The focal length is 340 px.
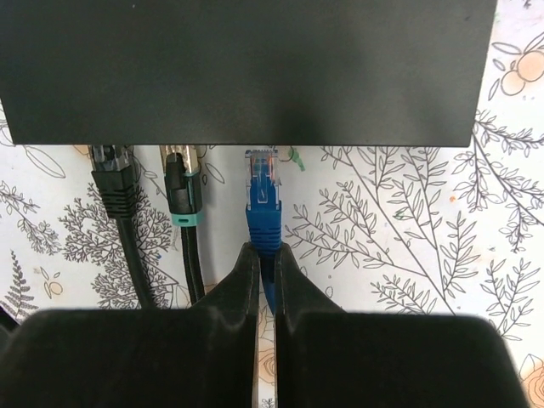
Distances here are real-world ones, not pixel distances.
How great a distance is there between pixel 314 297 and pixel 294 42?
2.92 inches

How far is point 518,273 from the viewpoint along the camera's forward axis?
14.4 cm

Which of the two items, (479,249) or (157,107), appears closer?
(157,107)

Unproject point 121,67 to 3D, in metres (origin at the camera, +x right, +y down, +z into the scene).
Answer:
(-0.049, -0.045, 0.107)

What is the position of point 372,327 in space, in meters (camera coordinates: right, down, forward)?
(0.010, 0.012, 0.034)

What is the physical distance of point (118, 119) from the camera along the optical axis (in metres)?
0.11

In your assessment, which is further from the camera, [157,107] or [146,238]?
[146,238]

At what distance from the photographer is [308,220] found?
146 mm

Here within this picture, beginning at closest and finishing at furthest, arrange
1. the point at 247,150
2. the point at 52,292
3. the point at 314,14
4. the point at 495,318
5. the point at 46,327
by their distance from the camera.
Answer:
1. the point at 46,327
2. the point at 314,14
3. the point at 247,150
4. the point at 495,318
5. the point at 52,292

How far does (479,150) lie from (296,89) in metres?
0.08

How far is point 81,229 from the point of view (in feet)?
0.52

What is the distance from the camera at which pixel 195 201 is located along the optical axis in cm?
13.2

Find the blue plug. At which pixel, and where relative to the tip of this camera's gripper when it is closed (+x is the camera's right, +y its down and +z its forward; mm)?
(263,191), offset (-2, -25, -28)

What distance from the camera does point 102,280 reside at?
16.8cm

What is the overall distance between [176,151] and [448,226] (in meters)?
0.12

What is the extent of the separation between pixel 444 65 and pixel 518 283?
0.348 ft

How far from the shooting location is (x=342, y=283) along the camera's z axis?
0.508 ft

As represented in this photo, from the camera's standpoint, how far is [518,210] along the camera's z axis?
0.442 ft
